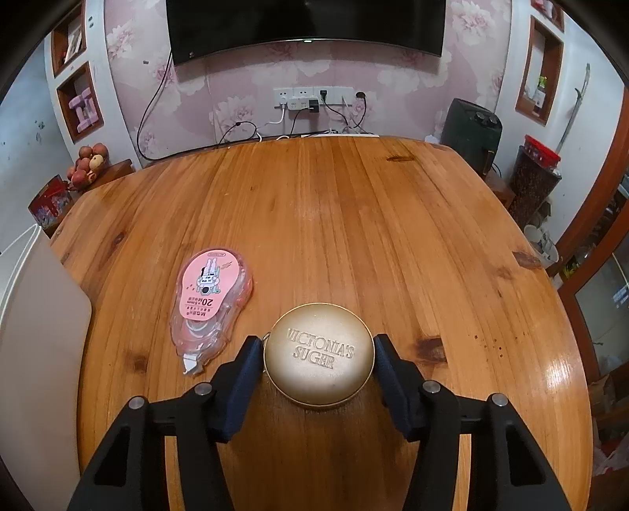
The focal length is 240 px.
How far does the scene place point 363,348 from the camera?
11.0cm

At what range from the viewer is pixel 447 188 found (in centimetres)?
22.3

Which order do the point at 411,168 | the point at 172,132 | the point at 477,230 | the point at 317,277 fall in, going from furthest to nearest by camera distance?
the point at 172,132, the point at 411,168, the point at 477,230, the point at 317,277

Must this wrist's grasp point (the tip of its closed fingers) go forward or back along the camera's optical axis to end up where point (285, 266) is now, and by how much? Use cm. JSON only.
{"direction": "forward", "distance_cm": 3.3}

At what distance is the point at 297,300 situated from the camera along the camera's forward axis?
5.78 inches

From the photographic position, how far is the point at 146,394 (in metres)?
0.11

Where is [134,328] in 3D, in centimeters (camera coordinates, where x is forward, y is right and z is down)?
(13.2, -13.0, 3.6)

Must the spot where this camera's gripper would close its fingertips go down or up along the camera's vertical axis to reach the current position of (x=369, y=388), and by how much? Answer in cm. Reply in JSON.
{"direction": "down", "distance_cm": 2.1}

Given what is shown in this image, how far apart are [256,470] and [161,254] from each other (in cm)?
17.4

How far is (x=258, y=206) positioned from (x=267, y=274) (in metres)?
0.08

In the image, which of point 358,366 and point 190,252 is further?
point 190,252

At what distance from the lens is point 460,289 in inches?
5.88

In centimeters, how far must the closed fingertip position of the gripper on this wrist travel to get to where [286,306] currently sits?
3.2

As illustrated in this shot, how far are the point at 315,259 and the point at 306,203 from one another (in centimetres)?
6.4

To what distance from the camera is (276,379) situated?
0.10 m

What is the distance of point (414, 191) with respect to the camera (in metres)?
0.21

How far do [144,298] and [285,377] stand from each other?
0.13m

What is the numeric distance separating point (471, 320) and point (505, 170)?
54.56 inches

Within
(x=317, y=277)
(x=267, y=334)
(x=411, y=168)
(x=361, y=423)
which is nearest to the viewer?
(x=361, y=423)

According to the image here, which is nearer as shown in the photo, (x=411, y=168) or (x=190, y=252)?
(x=190, y=252)

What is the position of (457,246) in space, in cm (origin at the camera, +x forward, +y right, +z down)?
(17.3, 11.2, -2.6)

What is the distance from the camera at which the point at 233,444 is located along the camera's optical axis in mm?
97

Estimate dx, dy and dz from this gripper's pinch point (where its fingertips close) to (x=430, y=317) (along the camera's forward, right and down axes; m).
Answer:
(0.009, 0.068, -0.012)

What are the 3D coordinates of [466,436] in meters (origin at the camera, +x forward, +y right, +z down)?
(0.094, 0.082, 0.087)

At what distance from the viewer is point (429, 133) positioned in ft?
3.18

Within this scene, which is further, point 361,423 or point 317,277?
point 317,277

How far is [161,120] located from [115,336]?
121.7cm
